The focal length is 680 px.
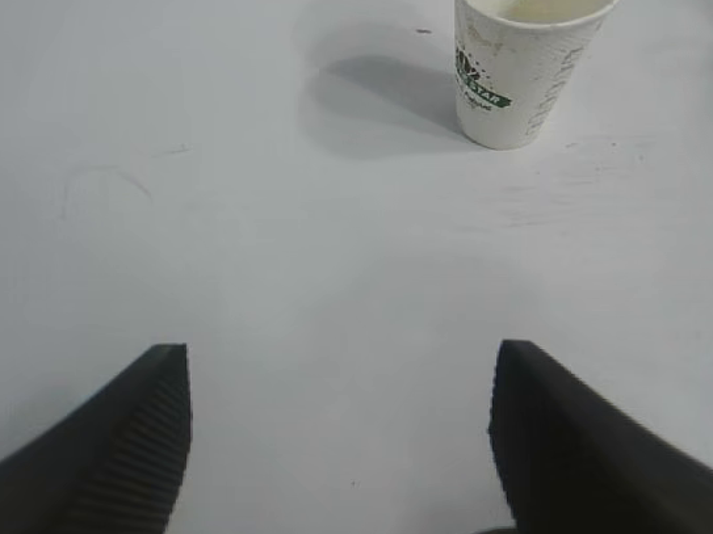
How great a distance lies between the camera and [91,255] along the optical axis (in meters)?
0.416

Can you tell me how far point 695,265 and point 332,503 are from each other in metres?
0.247

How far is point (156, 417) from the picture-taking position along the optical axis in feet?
0.340

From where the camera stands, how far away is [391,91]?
0.470m

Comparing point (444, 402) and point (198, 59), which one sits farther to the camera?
point (198, 59)

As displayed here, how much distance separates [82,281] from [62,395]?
0.227ft

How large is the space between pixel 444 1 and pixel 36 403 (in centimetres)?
39.1

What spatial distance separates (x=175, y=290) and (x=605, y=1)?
0.950ft

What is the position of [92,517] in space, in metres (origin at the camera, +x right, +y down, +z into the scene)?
(-0.031, 0.029, 0.081)

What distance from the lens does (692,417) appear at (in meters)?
0.362

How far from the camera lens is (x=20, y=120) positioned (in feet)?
1.530

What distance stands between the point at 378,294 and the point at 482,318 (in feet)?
0.199

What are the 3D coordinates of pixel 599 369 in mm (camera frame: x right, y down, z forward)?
(132, 55, 375)

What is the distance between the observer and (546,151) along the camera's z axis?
44.2 cm

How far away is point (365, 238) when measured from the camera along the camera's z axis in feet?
1.364

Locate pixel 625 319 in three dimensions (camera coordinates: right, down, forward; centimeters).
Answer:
(15.1, 2.9, 38.7)

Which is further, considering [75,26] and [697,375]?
[75,26]

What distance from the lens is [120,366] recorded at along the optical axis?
1.257 ft

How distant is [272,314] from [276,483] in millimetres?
93

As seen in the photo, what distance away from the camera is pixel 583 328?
385mm
